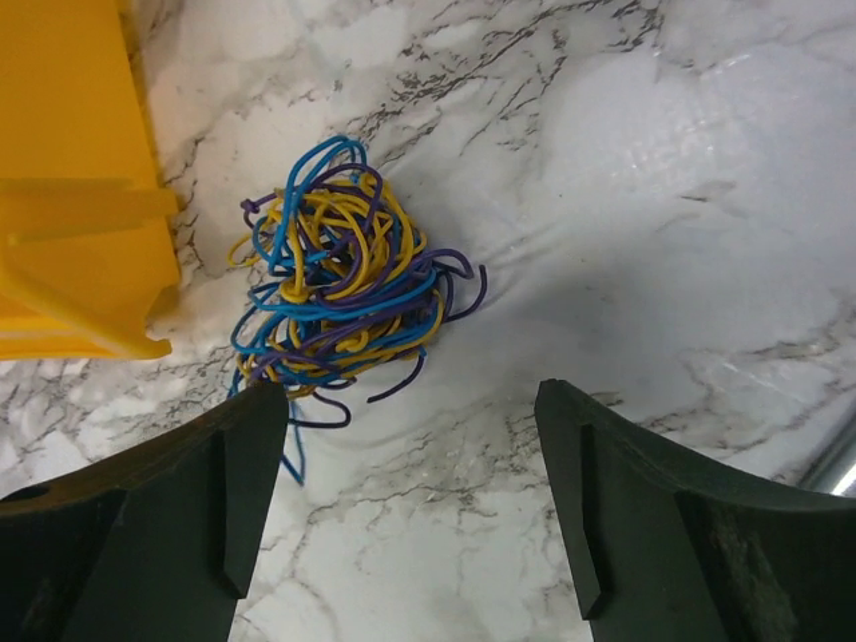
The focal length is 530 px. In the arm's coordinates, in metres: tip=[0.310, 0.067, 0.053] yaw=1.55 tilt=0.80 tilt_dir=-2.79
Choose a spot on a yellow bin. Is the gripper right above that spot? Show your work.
Yellow bin: pixel (87, 260)
Where the gripper would land: (453, 364)
Gap right in the image ≈ -0.105 m
Gap up in the image ≈ 0.039 m
Image right, in the arm's axes = (cos(yaw), sin(yaw)) = (cos(1.55), sin(1.55)) = (0.021, 1.000)
Image up, in the arm's axes = (-sin(yaw), cos(yaw)) = (-1.000, 0.021)
Move = gap right · image right + gap up · image up = -0.105 · (0.021, 1.000) + 0.039 · (-1.000, 0.021) = (-0.041, -0.104) m
Goal = tip + move = (0.310, 0.067) + (-0.041, -0.104) = (0.269, -0.037) m
Distance to move = √((-0.041)² + (-0.104)²) = 0.112 m
Lined up (within 0.02 m)? 0.112 ≥ 0.02, so no
